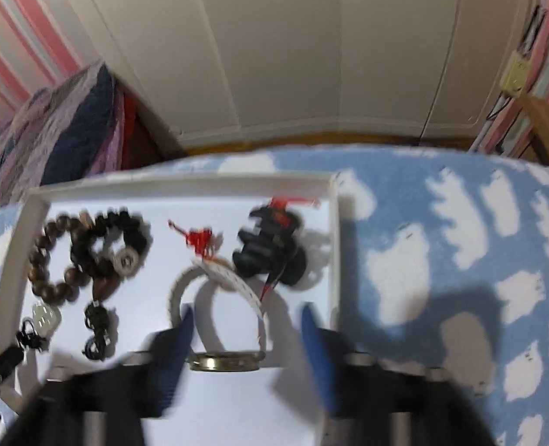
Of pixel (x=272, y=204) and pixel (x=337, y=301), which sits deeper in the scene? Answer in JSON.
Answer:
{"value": "pixel (x=272, y=204)"}
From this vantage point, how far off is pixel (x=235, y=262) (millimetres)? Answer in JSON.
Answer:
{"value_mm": 157}
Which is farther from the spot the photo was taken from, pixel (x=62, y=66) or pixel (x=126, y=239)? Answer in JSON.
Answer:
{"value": "pixel (x=62, y=66)"}
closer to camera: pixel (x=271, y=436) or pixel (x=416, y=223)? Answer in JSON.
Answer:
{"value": "pixel (x=271, y=436)"}
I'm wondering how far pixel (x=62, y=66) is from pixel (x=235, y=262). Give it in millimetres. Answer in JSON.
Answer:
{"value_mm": 1900}
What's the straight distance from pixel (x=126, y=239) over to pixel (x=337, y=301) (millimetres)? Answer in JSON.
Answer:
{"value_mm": 166}
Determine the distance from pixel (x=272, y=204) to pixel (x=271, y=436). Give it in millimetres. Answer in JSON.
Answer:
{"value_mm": 174}
